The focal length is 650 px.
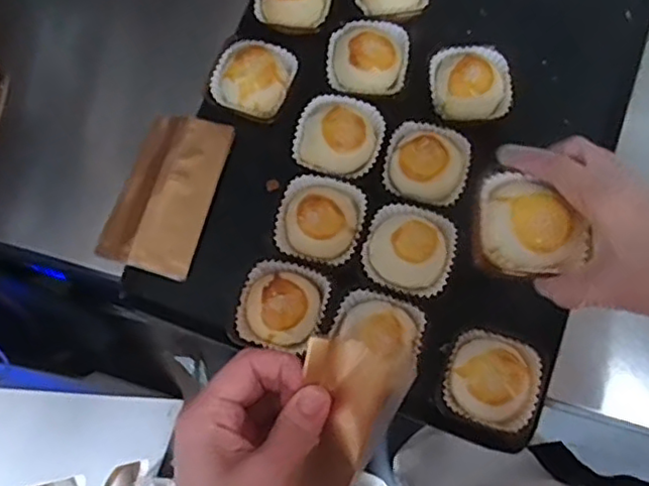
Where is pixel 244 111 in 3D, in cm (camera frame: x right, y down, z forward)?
(-6.9, -11.3, 55.7)

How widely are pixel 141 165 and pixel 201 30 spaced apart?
0.452 meters

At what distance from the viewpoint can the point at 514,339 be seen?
48.6 centimetres

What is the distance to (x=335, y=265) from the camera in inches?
19.92

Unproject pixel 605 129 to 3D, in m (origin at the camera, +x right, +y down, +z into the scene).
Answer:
(0.242, -0.098, 0.554)

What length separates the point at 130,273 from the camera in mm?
541

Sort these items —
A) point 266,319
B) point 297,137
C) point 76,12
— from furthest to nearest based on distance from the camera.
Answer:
1. point 76,12
2. point 297,137
3. point 266,319

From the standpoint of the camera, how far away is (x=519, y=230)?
380 millimetres

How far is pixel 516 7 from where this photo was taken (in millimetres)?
602

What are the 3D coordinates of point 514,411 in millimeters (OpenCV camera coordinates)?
(139, 124, 473)

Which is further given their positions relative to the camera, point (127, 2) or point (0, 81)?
point (127, 2)

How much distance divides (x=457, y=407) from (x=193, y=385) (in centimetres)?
96.9

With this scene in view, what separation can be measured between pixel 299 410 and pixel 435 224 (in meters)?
0.243

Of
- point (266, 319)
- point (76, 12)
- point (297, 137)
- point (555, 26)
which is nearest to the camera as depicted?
point (266, 319)

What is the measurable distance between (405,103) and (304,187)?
0.148 m

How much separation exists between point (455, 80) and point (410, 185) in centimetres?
9.6

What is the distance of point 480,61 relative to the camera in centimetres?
54.1

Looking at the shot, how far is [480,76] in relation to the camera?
52.9 centimetres

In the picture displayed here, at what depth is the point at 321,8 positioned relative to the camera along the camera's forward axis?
57.6cm

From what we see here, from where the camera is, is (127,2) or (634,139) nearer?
(634,139)

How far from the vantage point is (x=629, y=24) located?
595mm

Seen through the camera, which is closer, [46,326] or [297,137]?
[297,137]

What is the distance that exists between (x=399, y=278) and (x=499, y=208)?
132 mm
